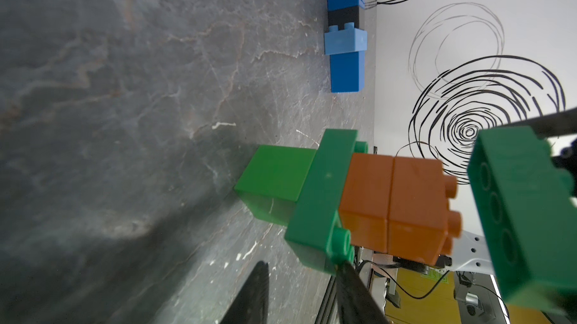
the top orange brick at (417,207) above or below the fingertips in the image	Above
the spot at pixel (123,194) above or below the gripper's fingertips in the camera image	Above
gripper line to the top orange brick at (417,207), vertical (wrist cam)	Up: 3.3 cm
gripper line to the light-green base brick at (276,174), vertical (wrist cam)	Up: 2.7 cm
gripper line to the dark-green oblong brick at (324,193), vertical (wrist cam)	Up: 2.9 cm
